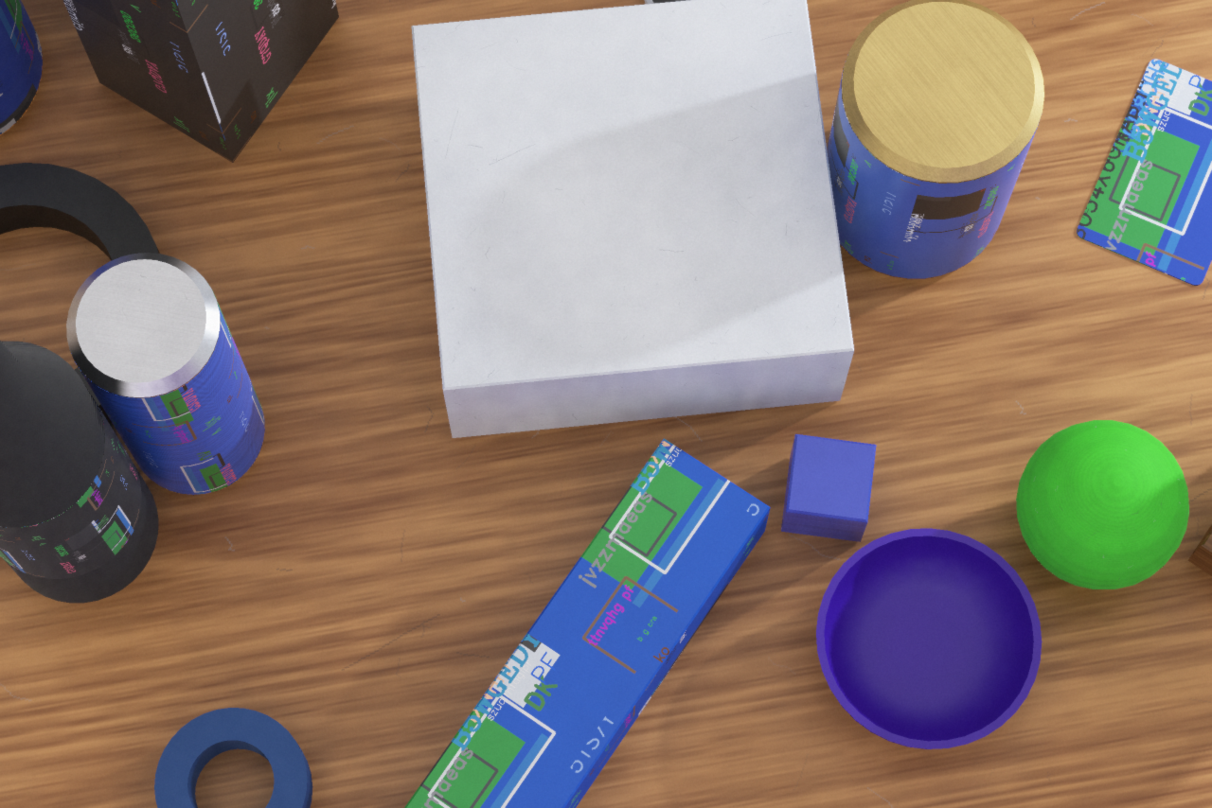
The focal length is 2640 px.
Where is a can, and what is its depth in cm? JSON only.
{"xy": [931, 135], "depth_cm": 95.3}
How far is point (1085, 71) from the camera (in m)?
1.081
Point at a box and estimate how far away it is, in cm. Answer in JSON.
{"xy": [630, 215], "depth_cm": 99.4}
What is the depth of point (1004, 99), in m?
0.957
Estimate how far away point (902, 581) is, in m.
1.010
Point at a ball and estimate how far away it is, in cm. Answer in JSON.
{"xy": [1102, 504], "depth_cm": 96.1}
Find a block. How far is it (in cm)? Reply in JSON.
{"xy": [828, 487], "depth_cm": 99.6}
